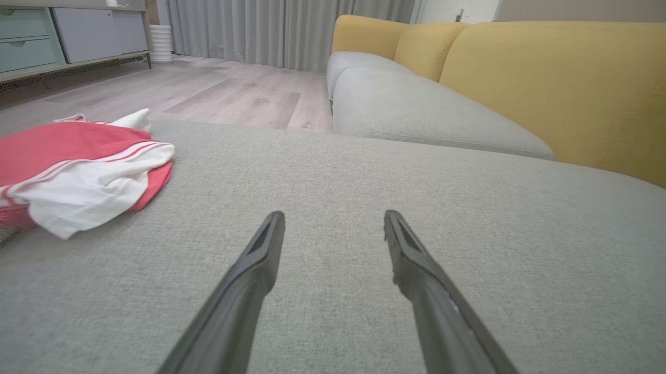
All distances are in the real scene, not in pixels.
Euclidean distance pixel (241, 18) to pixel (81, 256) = 3.80m
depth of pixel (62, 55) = 1.47m
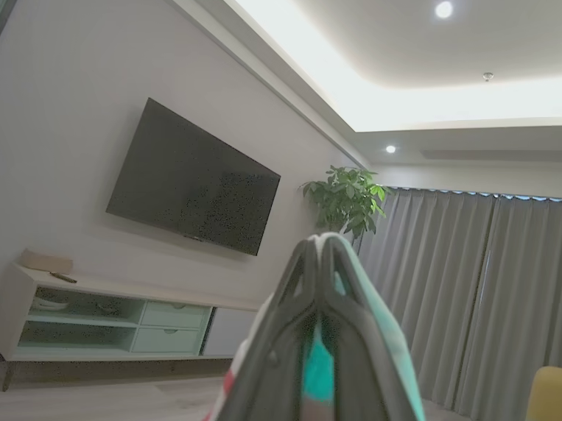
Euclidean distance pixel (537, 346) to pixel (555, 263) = 0.73m
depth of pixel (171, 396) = 2.00m
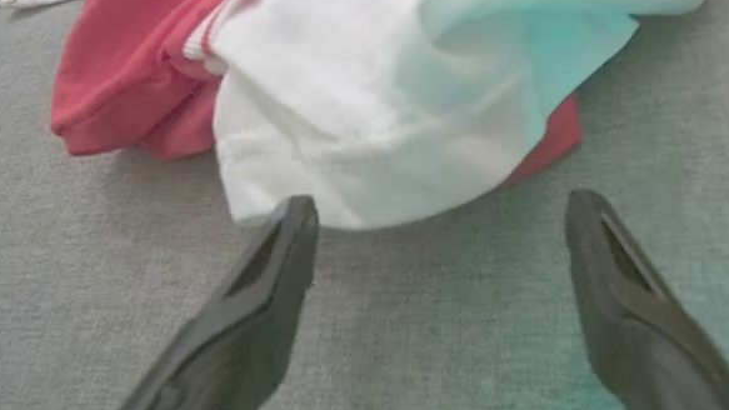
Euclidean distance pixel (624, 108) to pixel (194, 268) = 0.12m
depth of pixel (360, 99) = 0.11m
